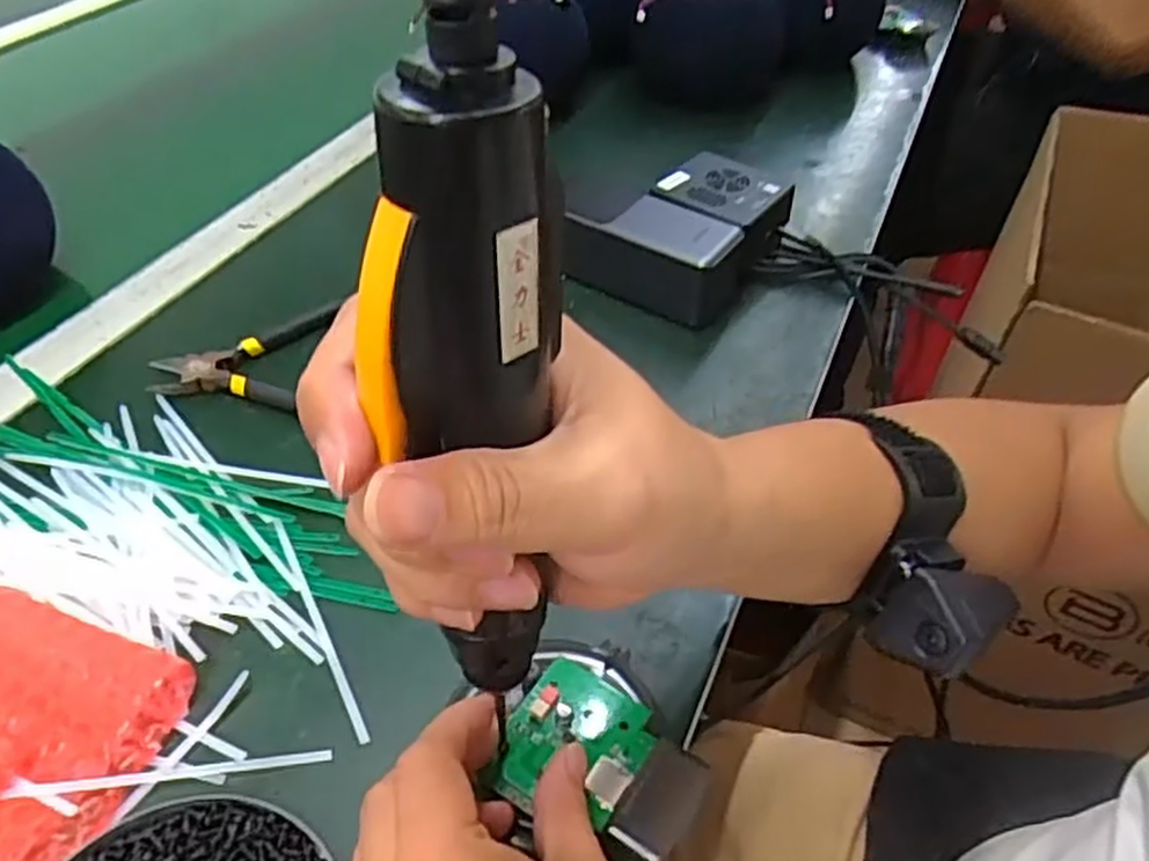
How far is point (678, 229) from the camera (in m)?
0.532
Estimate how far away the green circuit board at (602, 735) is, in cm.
31.5
